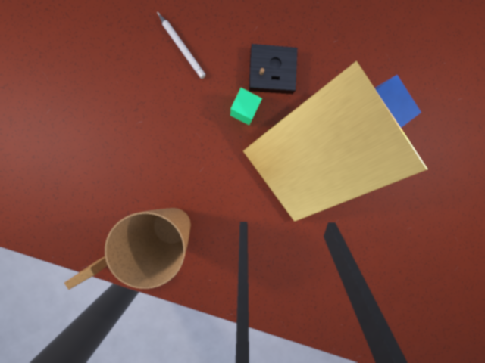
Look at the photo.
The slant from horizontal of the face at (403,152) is 39 deg.
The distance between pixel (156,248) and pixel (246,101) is 0.25 metres.
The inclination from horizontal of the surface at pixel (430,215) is 0 deg.
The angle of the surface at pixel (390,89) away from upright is 90 deg.
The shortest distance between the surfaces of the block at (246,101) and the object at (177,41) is 0.06 metres.
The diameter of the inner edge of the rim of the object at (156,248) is 0.08 metres.
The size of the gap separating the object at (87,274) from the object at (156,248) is 0.06 metres.
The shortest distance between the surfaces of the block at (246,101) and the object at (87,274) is 0.28 metres.
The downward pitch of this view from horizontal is 85 deg.
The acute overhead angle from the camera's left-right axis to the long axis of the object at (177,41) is 54 deg.
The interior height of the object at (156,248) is 0.10 metres.
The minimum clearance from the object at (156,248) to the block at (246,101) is 0.17 metres.
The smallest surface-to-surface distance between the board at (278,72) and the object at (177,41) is 0.07 metres.
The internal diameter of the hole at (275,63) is 0.02 metres.
